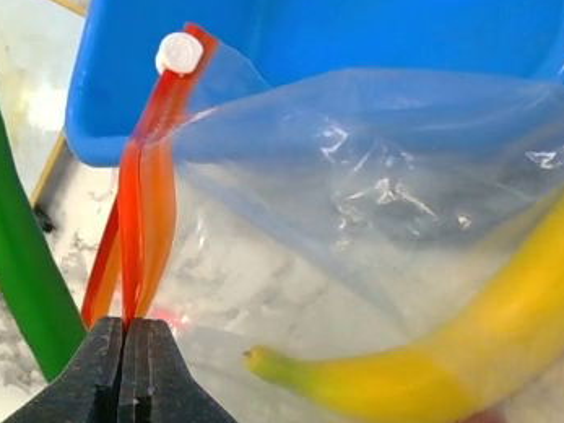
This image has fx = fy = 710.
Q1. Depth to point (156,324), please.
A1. About 13.4 centimeters.

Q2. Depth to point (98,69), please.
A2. About 43.3 centimeters.

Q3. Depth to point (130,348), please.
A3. About 12.0 centimeters.

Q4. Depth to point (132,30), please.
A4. About 45.1 centimeters.

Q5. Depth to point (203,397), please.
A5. About 9.7 centimeters.

